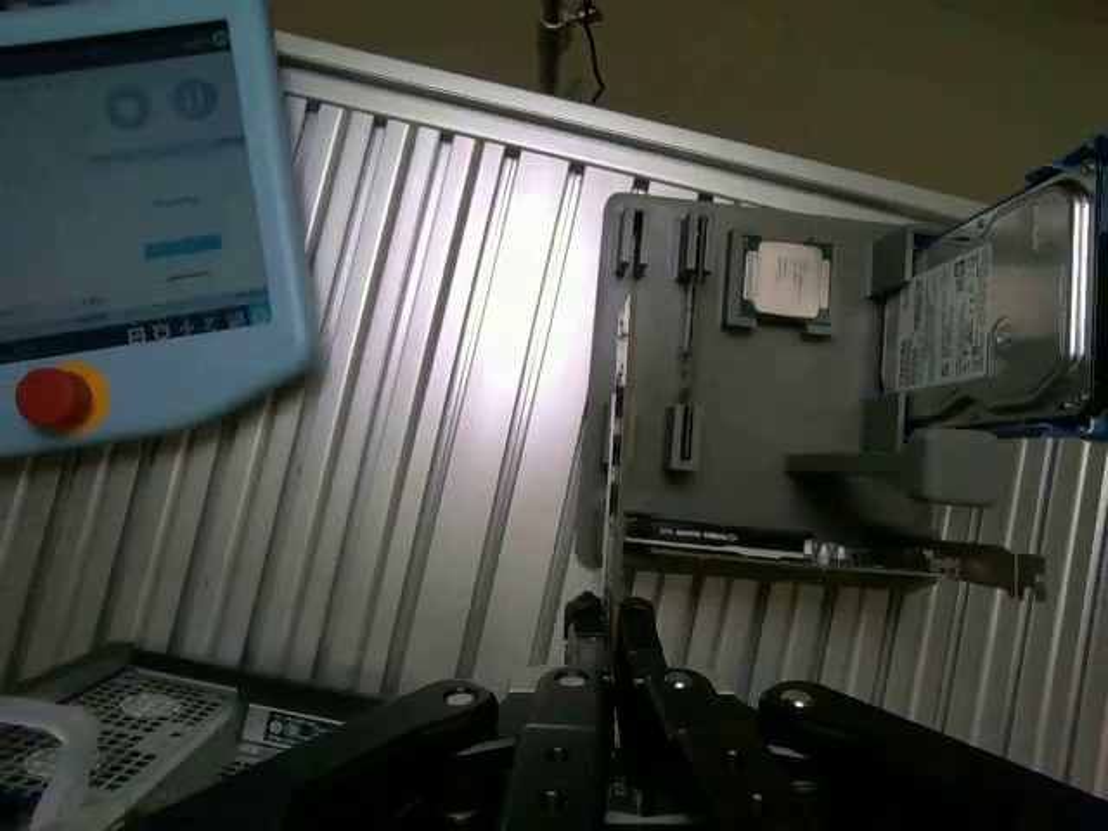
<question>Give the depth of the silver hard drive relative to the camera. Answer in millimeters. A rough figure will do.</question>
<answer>about 298 mm</answer>
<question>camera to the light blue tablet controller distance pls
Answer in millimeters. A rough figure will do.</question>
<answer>about 351 mm</answer>
